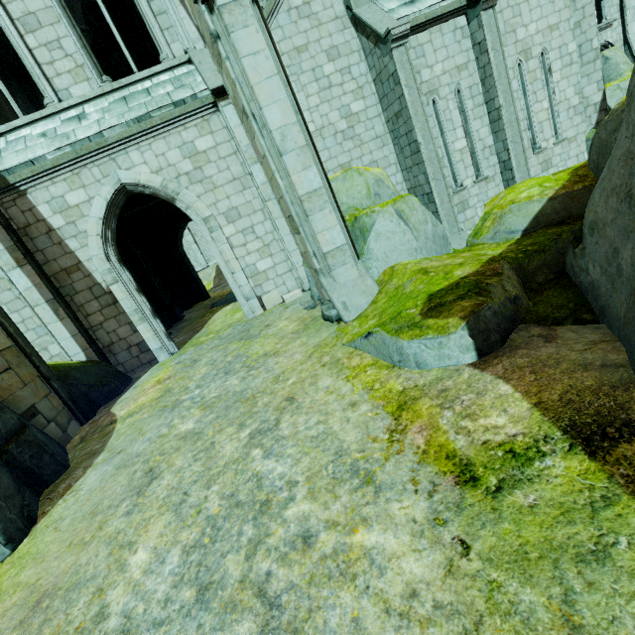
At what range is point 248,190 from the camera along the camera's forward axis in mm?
9258

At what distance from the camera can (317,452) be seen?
3.16 meters

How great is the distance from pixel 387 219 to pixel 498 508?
5.51 m

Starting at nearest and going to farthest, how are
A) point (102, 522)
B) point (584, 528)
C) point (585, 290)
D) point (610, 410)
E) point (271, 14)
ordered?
point (584, 528) < point (610, 410) < point (102, 522) < point (585, 290) < point (271, 14)

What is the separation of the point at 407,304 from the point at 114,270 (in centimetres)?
832

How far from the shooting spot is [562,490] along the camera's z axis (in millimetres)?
1952

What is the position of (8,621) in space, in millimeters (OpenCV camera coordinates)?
(-2801, 2756, 2877)

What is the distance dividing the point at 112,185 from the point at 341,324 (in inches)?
290

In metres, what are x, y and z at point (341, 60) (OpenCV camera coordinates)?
(0.79, -8.38, 10.33)

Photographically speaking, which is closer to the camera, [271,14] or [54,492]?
[54,492]

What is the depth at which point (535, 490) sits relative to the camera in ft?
6.61

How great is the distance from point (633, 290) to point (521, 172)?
1054 centimetres

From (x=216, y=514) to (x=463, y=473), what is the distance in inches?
88.2

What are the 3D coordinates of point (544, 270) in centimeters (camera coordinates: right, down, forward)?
(356, -74, 498)

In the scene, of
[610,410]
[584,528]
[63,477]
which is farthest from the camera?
[63,477]

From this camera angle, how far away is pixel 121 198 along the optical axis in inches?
342

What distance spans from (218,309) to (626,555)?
47.4ft

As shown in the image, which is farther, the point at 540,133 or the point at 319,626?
the point at 540,133

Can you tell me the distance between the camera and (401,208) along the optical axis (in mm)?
6570

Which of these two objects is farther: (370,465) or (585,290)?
(585,290)

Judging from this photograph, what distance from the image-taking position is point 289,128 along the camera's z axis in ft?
17.4

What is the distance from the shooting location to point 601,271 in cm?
340

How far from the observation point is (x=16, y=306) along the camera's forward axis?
375 inches
